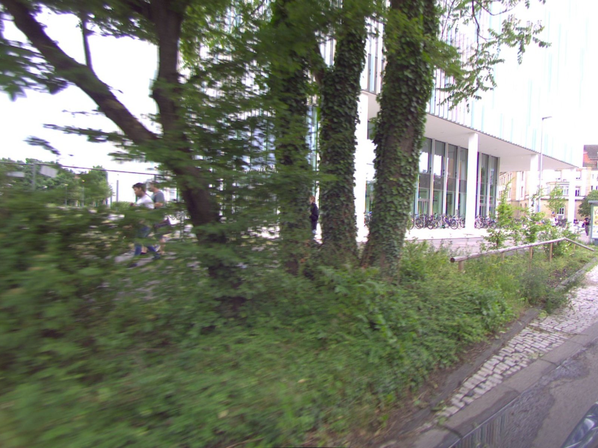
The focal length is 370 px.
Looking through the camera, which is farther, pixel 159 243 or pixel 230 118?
pixel 230 118

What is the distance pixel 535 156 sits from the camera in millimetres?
40237

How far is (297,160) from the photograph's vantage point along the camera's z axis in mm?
4030

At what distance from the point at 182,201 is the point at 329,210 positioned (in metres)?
2.44

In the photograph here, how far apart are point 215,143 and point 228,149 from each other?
0.13 meters

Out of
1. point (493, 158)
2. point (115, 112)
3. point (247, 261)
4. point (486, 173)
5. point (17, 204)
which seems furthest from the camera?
point (493, 158)

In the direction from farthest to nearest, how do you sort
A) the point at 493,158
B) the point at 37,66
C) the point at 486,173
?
the point at 493,158
the point at 486,173
the point at 37,66

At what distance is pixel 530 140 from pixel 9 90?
143ft

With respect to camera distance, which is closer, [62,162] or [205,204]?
[62,162]

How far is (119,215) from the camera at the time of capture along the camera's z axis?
10.5ft

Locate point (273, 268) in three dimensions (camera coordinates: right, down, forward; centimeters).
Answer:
(-37, 63, 536)

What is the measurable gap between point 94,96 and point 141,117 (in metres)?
0.32

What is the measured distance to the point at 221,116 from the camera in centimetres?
283

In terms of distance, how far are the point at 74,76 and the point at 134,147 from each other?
500 mm

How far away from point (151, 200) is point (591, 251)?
60.9 ft

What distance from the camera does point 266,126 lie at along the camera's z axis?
3284 millimetres

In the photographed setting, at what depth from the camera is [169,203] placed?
3.69 meters

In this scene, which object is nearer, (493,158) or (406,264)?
(406,264)

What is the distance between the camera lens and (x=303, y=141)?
494cm

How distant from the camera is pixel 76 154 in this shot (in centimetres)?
243

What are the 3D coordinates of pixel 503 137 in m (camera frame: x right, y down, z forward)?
(18.78, -7.64, 33.47)

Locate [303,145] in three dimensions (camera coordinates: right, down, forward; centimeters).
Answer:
(6, -100, 492)

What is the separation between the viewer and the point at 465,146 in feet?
126
